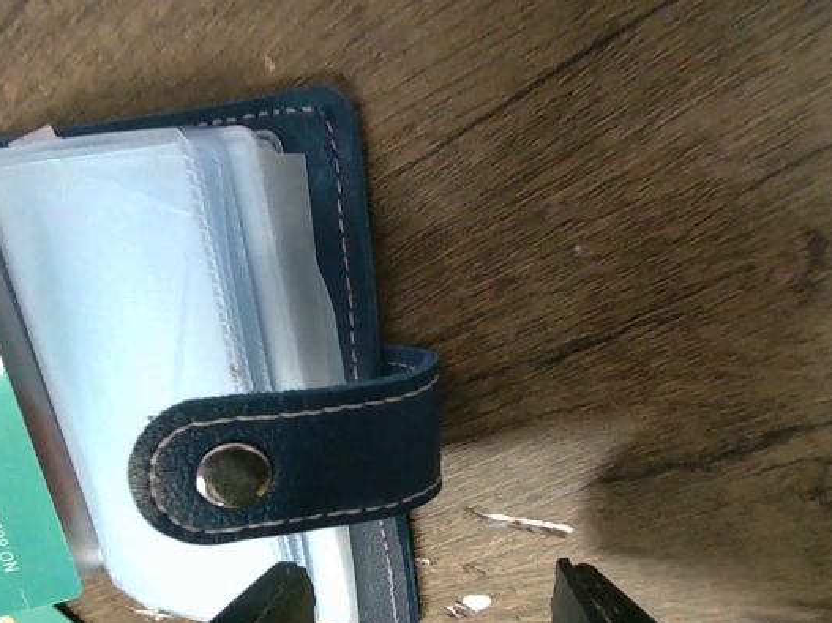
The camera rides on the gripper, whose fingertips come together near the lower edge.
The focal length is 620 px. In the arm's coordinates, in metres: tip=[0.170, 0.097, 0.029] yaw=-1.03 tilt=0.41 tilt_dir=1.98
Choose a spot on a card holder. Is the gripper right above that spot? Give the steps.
Card holder: pixel (351, 448)
Going straight down, the gripper lands at: (476, 528)
Offset right in the image ≈ -0.010 m
Offset up in the image ≈ 0.026 m
Image right, in the arm's axes = (cos(yaw), sin(yaw)) = (cos(-1.03), sin(-1.03)) = (0.515, -0.857)
Image up, in the arm's axes = (-sin(yaw), cos(yaw)) = (0.857, 0.515)
Move = offset right × image right + offset up × image up = -0.010 × (0.515, -0.857) + 0.026 × (0.857, 0.515) = (0.017, 0.022) m
New position = tip + move = (0.170, 0.097) + (0.017, 0.022) = (0.187, 0.119) m
Distance to move = √(0.017² + 0.022²) = 0.028 m
Lined up (within 0.02 m)? 0.028 ≥ 0.02, so no
